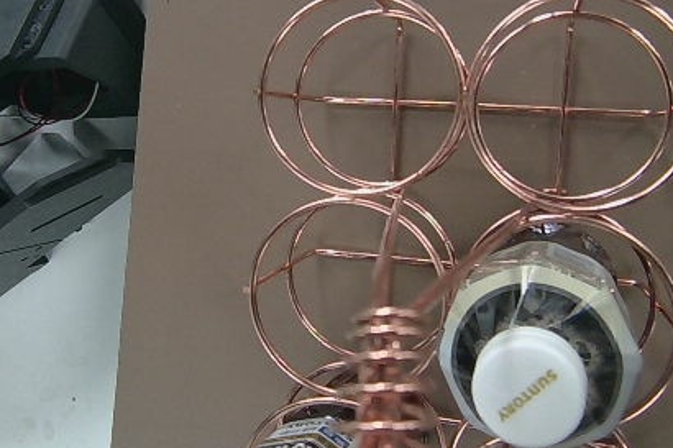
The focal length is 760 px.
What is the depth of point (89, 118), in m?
0.59
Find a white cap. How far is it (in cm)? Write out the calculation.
Location: (529, 376)
Edge pixels: (473, 388), (586, 388)
Apparent size = 586 − 473 = 113 px
Real size ≈ 3.3 cm
Distance = focal length × real size ÷ apparent size = 760 × 3.3 ÷ 113 = 22.2 cm
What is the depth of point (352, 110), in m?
0.44
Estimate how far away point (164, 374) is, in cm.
47.5
